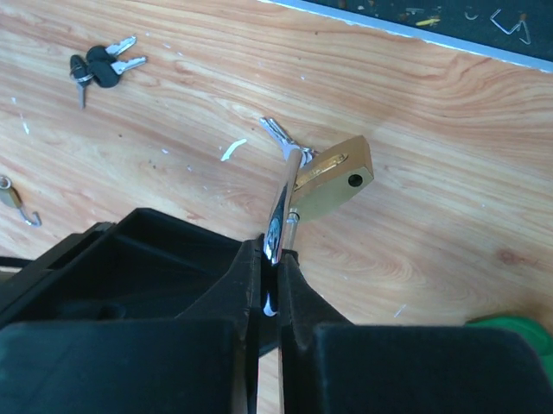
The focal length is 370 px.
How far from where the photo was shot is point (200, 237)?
0.566ft

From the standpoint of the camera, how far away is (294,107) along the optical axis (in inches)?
9.75

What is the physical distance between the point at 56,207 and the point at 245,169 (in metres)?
0.32

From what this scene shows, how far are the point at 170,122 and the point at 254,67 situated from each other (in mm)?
97

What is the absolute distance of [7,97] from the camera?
38.2 centimetres

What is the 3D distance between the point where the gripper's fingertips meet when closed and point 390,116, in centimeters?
12.6

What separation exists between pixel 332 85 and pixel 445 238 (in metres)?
0.13

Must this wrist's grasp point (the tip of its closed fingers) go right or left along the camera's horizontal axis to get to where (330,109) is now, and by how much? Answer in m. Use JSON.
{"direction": "right", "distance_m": 0.035}

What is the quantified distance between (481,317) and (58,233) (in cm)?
52.6

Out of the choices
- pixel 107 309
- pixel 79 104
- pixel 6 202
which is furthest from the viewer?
pixel 6 202

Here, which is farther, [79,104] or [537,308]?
[79,104]

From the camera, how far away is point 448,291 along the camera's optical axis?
0.28m

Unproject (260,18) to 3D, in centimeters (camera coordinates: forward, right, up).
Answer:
(22.3, -0.9, 11.3)

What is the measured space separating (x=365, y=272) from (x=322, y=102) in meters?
0.15

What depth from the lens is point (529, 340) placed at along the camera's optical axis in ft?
0.82

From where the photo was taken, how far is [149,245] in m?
0.16

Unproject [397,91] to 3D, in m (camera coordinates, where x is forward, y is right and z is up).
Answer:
(0.214, 0.069, 0.066)

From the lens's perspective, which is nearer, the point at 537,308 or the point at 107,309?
the point at 107,309

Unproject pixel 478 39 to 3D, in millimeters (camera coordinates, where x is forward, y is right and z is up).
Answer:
(186, 101, 84)

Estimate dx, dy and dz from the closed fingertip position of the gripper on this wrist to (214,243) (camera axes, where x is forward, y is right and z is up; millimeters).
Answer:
(23, -28, 3)

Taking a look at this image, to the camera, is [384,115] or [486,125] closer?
[486,125]

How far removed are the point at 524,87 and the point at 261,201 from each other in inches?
7.64

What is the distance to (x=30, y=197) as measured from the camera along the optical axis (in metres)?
0.49

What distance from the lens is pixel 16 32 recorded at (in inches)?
12.56

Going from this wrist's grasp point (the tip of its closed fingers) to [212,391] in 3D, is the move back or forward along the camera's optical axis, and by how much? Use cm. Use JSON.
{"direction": "back", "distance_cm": 11.5}

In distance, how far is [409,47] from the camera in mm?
198

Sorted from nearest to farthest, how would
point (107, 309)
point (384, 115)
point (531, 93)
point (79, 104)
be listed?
1. point (107, 309)
2. point (531, 93)
3. point (384, 115)
4. point (79, 104)
